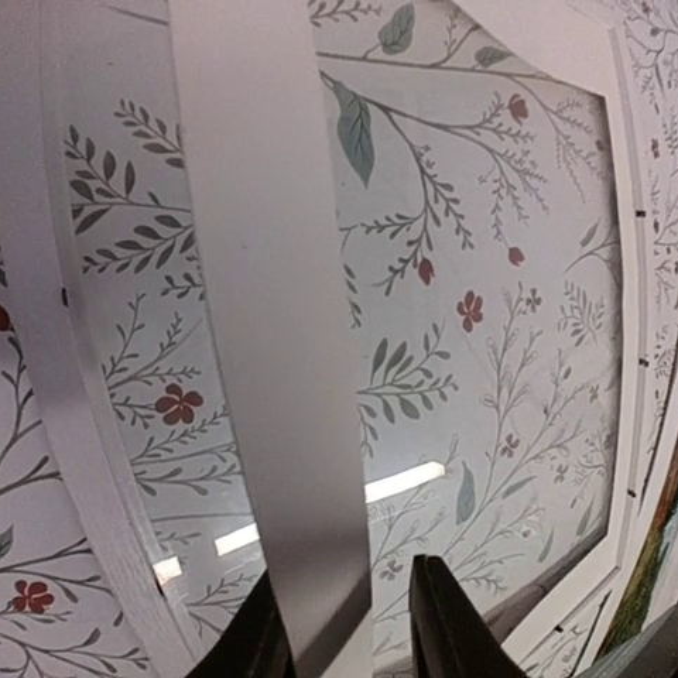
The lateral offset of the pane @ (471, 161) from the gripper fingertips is 2 inches right.
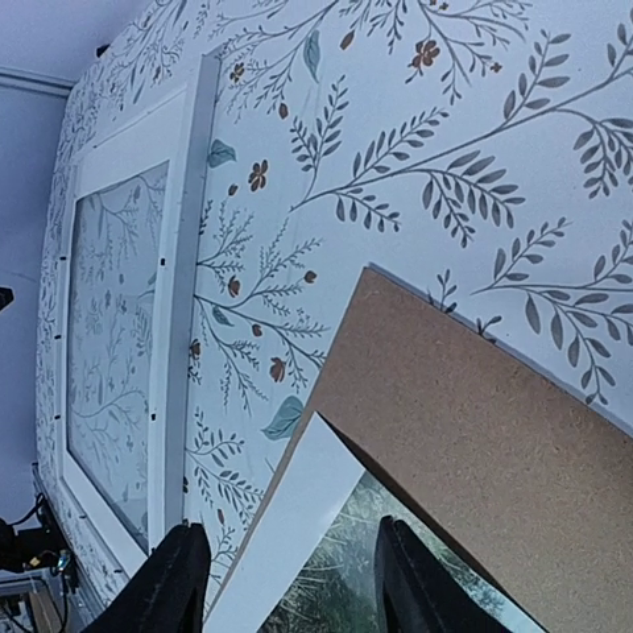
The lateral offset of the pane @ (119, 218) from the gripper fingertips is 6 inches left.
